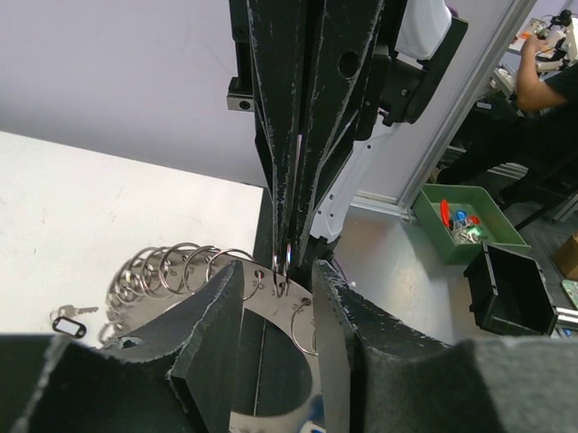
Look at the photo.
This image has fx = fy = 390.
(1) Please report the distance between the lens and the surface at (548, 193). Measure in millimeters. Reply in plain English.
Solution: From where the picture was taken, the surface at (548, 193) is about 1771 millimeters away.
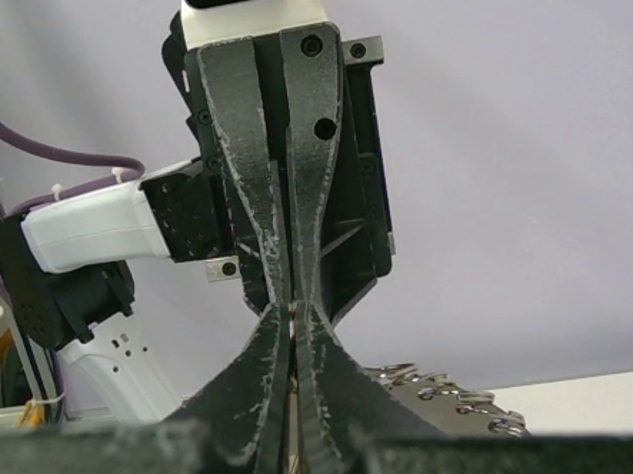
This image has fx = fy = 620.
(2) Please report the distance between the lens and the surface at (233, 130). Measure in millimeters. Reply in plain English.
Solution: From where the picture was taken, the surface at (233, 130) is about 223 millimeters away.
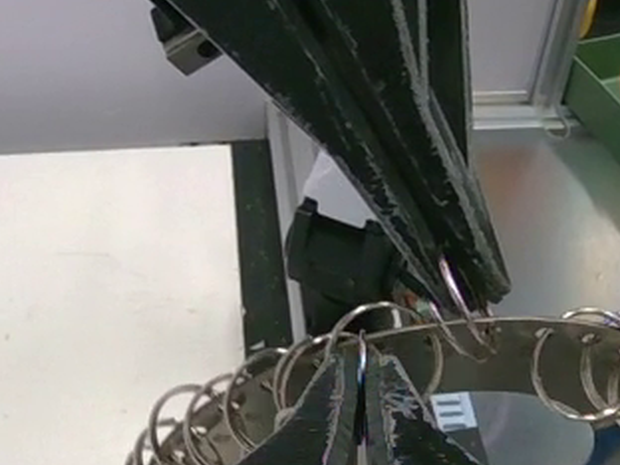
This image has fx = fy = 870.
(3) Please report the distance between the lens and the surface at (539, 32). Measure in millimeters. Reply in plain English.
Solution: From where the picture was taken, the surface at (539, 32) is about 854 millimeters away.
